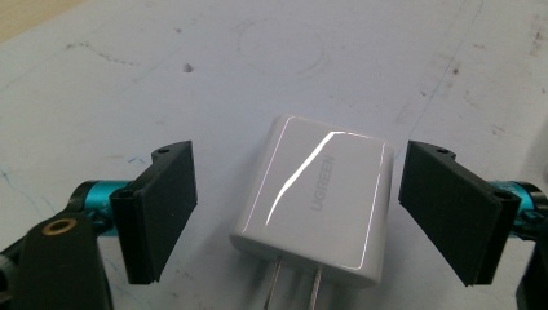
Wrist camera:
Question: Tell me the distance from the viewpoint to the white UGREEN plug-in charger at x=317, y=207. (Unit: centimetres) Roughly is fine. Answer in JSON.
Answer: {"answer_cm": 9}

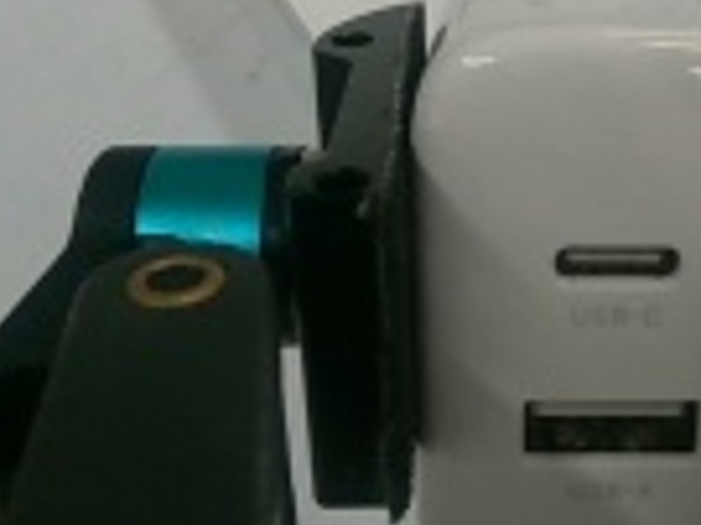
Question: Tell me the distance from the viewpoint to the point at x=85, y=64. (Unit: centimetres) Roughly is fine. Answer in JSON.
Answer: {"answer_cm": 26}

